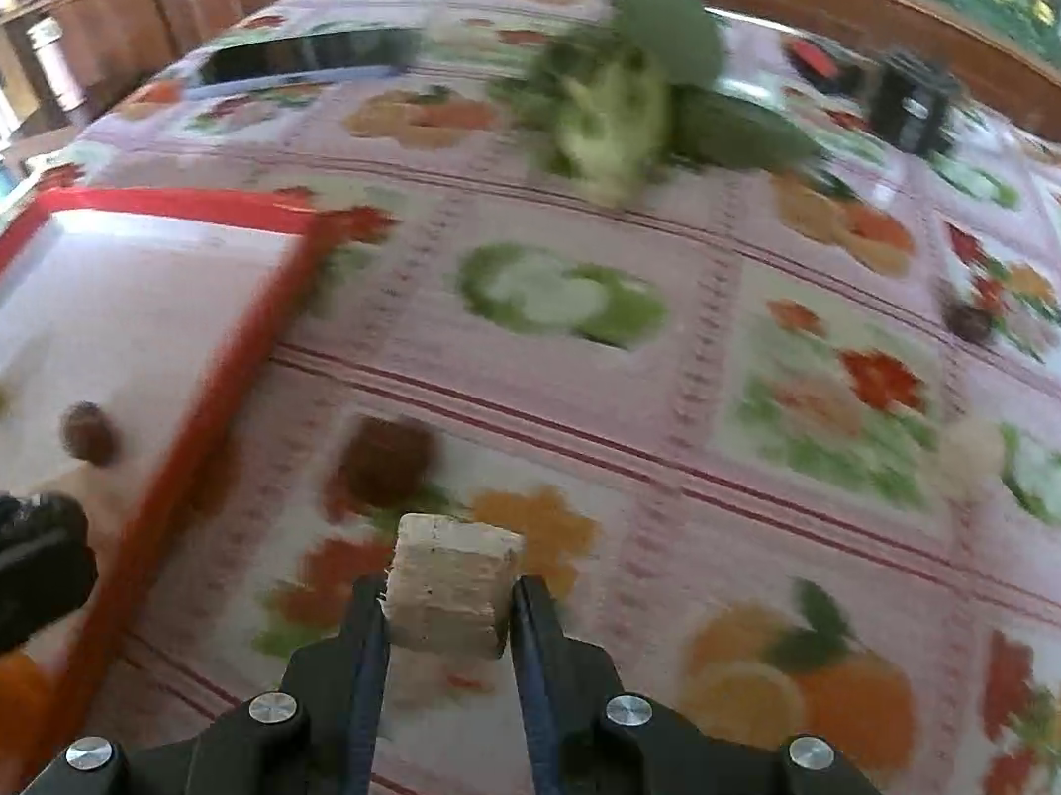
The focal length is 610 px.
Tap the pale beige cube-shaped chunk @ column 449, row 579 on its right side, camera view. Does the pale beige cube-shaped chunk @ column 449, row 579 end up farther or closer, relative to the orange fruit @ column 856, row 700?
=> farther
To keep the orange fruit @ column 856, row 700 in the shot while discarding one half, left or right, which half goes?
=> left
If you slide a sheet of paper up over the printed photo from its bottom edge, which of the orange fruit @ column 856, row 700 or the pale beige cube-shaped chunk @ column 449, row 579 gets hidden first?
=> the orange fruit
